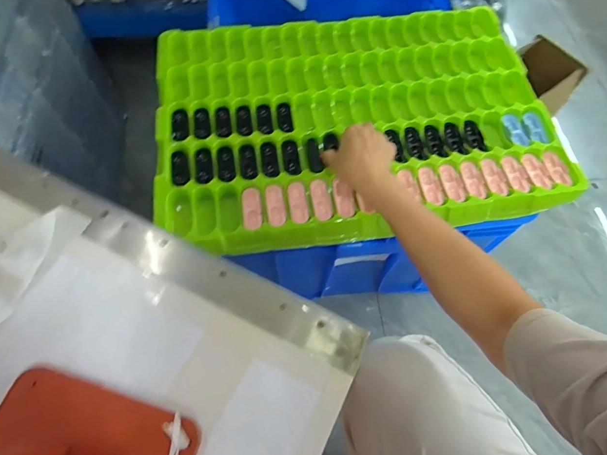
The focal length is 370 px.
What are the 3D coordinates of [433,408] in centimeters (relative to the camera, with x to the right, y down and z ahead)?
(13.8, 19.1, 39.0)

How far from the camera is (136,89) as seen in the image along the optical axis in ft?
3.50

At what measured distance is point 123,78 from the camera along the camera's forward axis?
1.04m

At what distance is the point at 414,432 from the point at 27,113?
0.72 m

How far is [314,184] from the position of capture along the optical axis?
519 mm

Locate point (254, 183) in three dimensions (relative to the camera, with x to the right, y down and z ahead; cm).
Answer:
(-6.6, -6.1, 51.2)

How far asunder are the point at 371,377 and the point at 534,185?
35.2 cm

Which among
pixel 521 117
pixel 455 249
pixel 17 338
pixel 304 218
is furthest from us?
pixel 521 117

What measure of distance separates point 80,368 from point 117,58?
987 mm

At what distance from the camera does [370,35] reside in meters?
0.66

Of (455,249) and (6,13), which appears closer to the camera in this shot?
(455,249)

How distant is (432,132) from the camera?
57.5 centimetres

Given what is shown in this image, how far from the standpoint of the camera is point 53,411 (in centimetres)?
25.6

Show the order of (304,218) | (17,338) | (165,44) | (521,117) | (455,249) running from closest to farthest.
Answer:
(17,338) → (455,249) → (304,218) → (521,117) → (165,44)

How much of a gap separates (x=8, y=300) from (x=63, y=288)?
38mm

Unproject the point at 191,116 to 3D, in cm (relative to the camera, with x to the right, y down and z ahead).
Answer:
(-16.9, -16.8, 57.1)

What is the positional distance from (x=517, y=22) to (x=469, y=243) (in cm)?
158.9

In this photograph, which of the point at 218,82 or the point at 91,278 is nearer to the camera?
the point at 91,278

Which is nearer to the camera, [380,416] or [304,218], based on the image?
[380,416]

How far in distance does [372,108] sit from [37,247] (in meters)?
0.48

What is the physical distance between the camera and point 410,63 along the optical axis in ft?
2.05

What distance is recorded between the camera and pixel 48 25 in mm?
707

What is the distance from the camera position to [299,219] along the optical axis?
0.51m
